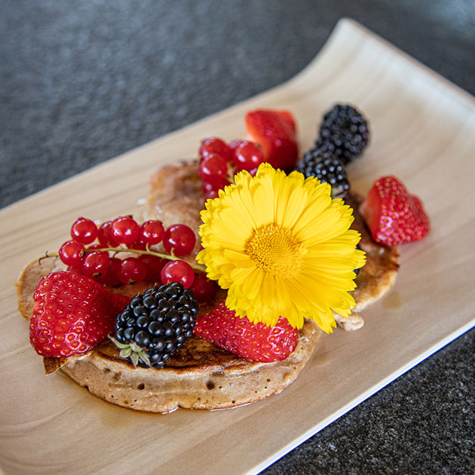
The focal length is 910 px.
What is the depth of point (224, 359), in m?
0.301
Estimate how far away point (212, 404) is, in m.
0.293
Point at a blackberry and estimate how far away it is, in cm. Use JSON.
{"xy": [156, 324], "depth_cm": 27.2}
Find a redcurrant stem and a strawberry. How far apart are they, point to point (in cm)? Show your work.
Redcurrant stem: at (139, 252), depth: about 30.4 cm
Strawberry: at (247, 335), depth: about 29.1 cm
Gap in the image plane: about 4.5 cm
Depth gap = 30.4 - 29.1 = 1.3 cm
Straight-line distance = sqrt(gap in the image plane^2 + depth gap^2) = sqrt(4.5^2 + 1.3^2) = 4.7 cm
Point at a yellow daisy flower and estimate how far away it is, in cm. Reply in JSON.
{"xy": [280, 248], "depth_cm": 28.0}
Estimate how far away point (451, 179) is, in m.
0.377
